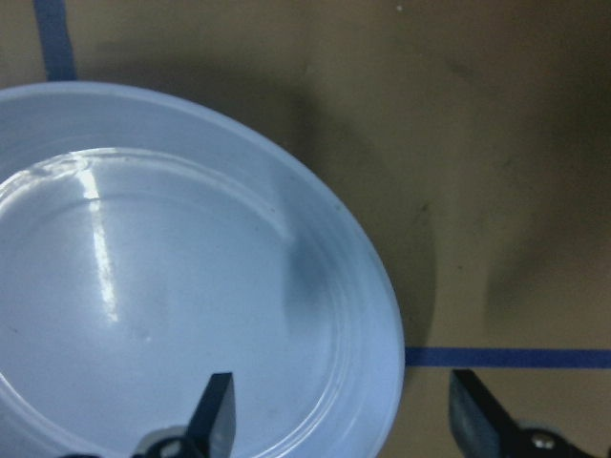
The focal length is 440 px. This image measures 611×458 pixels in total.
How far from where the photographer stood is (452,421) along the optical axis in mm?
148

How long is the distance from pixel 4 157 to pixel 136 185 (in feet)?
0.136

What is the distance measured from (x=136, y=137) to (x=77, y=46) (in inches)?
1.43

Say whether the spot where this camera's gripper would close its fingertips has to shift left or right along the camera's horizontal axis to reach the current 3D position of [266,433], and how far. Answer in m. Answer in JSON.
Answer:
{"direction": "left", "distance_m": 0.030}

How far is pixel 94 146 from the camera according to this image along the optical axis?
0.469ft

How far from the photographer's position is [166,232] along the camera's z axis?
159 millimetres

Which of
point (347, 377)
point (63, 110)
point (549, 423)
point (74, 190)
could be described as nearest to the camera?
point (63, 110)

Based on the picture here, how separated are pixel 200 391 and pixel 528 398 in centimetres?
14.2

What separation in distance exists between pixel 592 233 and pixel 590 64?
6.1cm

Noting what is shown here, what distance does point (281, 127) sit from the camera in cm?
15.0

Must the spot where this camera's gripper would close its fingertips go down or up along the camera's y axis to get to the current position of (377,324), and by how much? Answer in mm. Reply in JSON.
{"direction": "up", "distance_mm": 22}

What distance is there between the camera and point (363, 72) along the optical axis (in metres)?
0.144

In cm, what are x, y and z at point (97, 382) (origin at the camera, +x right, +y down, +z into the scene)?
(-8.8, 6.4, 18.6)

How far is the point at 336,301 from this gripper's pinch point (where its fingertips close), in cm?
3.1

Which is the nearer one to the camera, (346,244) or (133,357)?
(346,244)

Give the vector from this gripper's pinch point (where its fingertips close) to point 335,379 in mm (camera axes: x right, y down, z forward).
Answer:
(0, 3, 20)

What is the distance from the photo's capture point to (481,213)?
162 millimetres

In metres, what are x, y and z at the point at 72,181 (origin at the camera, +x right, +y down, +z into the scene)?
(-0.080, -0.016, 0.150)

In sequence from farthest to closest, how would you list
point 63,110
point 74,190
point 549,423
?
1. point 549,423
2. point 74,190
3. point 63,110

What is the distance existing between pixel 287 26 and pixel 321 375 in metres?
0.131

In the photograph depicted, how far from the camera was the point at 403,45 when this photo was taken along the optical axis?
5.56 inches

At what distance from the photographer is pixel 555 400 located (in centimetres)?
19.4

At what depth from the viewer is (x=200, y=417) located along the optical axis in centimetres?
12.0

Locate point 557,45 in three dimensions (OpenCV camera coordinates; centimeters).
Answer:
(8.0, -5.9, 14.1)

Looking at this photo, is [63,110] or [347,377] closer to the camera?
[63,110]

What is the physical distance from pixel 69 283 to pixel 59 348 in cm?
3.2

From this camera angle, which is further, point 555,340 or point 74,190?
point 555,340
